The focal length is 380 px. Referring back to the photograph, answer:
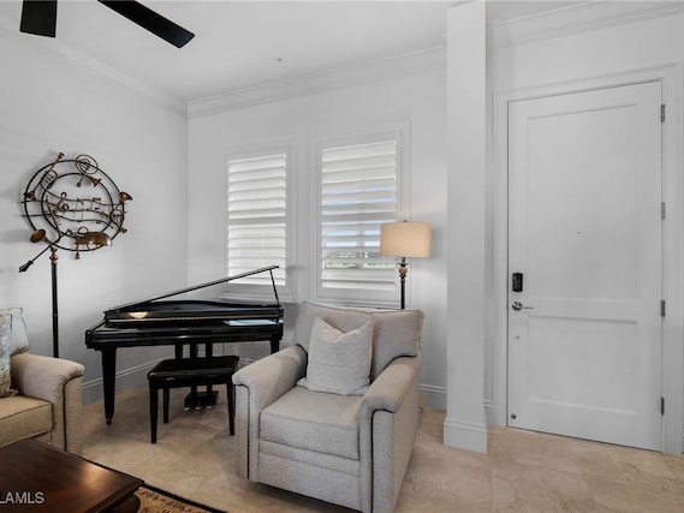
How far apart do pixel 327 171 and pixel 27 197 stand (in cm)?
227

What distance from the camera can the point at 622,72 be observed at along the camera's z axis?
240cm

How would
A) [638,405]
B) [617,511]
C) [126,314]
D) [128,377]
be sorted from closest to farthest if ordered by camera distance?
1. [617,511]
2. [638,405]
3. [126,314]
4. [128,377]

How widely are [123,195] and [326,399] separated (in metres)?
2.64

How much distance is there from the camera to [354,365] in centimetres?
218

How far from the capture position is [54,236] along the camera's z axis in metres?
2.92

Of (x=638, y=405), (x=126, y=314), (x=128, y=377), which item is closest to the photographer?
(x=638, y=405)

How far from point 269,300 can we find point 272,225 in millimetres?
740

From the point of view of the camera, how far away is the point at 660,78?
2321 mm

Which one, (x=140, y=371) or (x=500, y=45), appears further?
(x=140, y=371)

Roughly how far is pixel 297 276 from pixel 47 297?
6.38 ft

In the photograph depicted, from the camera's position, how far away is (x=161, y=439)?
2559mm

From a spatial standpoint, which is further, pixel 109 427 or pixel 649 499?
pixel 109 427

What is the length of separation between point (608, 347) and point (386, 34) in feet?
8.83

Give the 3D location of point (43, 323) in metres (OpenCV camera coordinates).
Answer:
(-2.25, 0.51, 2.86)

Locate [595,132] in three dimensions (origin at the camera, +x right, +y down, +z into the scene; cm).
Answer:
(168, -82, 247)

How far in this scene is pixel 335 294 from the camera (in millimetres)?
3372

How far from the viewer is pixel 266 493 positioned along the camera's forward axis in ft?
6.49

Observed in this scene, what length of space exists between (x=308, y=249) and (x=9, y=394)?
2.25 metres

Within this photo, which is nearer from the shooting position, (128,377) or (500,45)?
(500,45)

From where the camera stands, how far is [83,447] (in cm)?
246

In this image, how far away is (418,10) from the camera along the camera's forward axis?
8.25ft

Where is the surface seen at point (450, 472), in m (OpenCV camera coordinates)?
(0.62, 1.23, 2.13)
